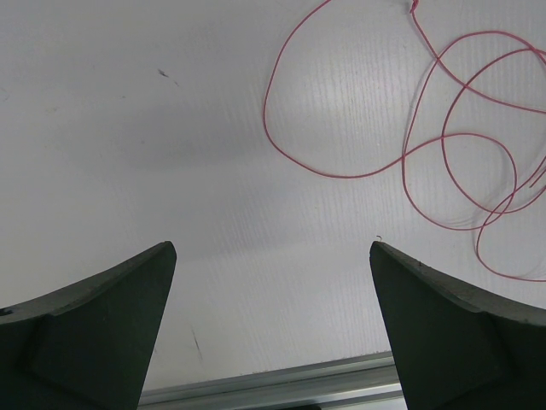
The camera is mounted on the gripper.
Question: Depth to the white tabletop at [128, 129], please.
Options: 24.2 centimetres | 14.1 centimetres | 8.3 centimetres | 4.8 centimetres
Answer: 24.2 centimetres

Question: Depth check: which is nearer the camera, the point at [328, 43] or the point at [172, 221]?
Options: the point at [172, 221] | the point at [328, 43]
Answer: the point at [328, 43]

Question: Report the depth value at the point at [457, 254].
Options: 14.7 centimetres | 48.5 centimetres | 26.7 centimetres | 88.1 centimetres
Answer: 26.7 centimetres

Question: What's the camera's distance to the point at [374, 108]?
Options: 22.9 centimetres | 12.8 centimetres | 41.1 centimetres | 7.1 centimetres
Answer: 22.9 centimetres

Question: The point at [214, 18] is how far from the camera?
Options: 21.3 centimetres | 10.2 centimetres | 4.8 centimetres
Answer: 21.3 centimetres

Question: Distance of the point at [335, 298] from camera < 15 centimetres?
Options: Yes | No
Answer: No

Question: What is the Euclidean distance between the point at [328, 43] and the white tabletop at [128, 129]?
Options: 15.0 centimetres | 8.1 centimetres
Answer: 15.0 centimetres

